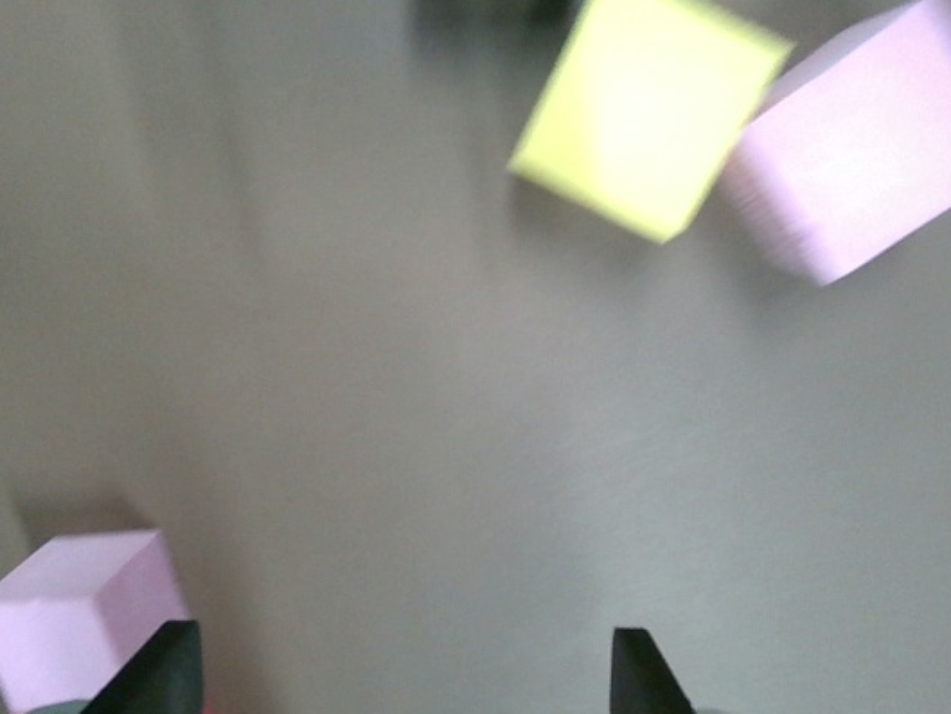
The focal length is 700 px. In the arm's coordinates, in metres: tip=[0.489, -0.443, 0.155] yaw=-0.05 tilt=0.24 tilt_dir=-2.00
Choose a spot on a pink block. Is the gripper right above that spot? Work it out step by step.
Pink block: pixel (883, 130)
Where the gripper would land: (459, 427)
Gap right in the image ~ 0.136 m
Gap up in the image ~ 0.122 m
Image right, in the arm's axes = (cos(yaw), sin(yaw)) = (cos(-0.05), sin(-0.05)) = (0.999, -0.050)
Image up, in the arm's axes = (-sin(yaw), cos(yaw)) = (0.050, 0.999)
Move = gap right * image right + gap up * image up = 0.136 * (0.999, -0.050) + 0.122 * (0.050, 0.999) = (0.142, 0.115) m
Target = tip + move = (0.489, -0.443) + (0.142, 0.115) = (0.631, -0.328) m
Distance to move = sqrt(0.142**2 + 0.115**2) = 0.183 m
Lined up (within 0.02 m)? 0.183 >= 0.02, so no
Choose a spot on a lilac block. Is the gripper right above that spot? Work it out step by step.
Lilac block: pixel (69, 617)
Where the gripper would land: (459, 427)
Gap right in the image ~ -0.166 m
Gap up in the image ~ -0.068 m
Image right, in the arm's axes = (cos(yaw), sin(yaw)) = (cos(-0.05), sin(-0.05)) = (0.999, -0.050)
Image up, in the arm's axes = (-sin(yaw), cos(yaw)) = (0.050, 0.999)
Move = gap right * image right + gap up * image up = -0.166 * (0.999, -0.050) + (-0.068) * (0.050, 0.999) = (-0.169, -0.060) m
Target = tip + move = (0.489, -0.443) + (-0.169, -0.060) = (0.320, -0.503) m
Distance to move = sqrt((-0.169)**2 + (-0.060)**2) = 0.179 m
Lined up (within 0.02 m)? 0.179 >= 0.02, so no
